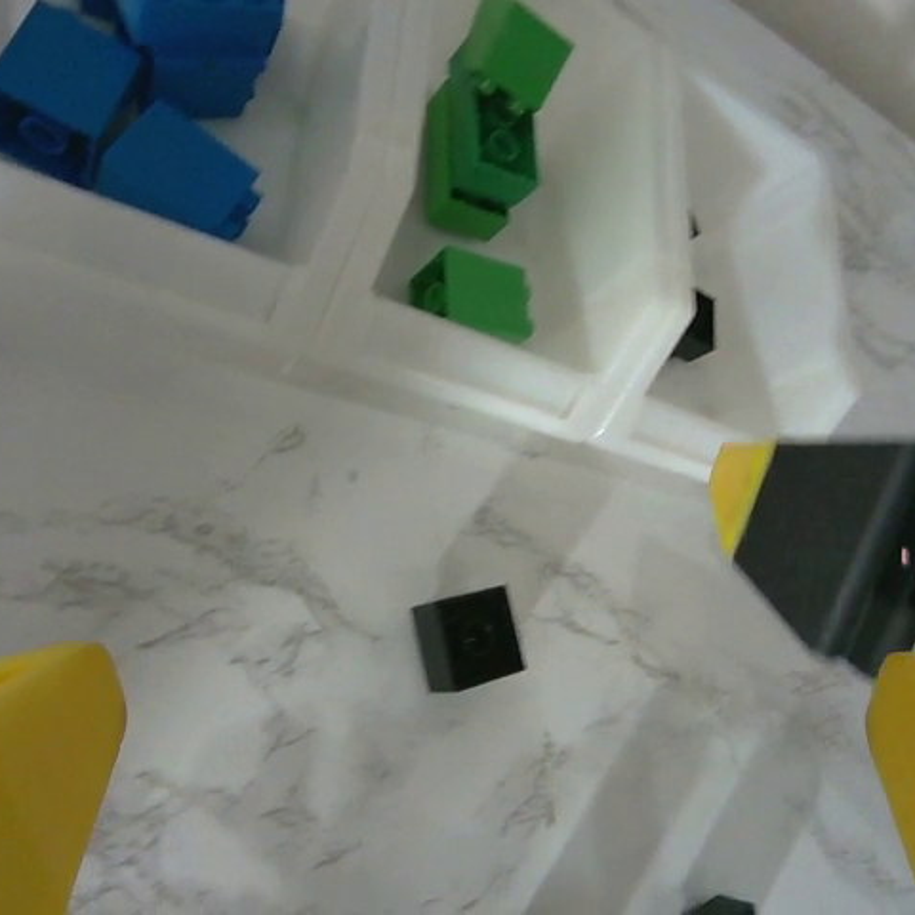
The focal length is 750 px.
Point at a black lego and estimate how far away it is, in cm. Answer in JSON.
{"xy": [467, 639], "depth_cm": 26.5}
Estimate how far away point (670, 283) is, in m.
0.284
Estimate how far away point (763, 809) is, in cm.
34.5
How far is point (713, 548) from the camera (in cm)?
37.6
